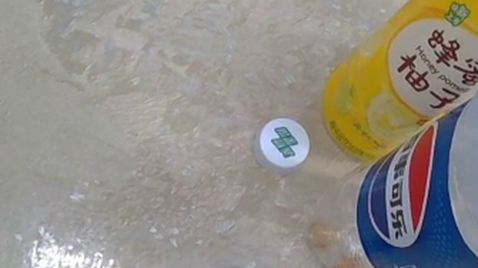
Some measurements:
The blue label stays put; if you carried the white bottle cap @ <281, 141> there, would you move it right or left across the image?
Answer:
right
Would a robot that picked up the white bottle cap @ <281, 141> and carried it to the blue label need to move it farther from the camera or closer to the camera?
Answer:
closer
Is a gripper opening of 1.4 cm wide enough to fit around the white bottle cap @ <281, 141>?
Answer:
no
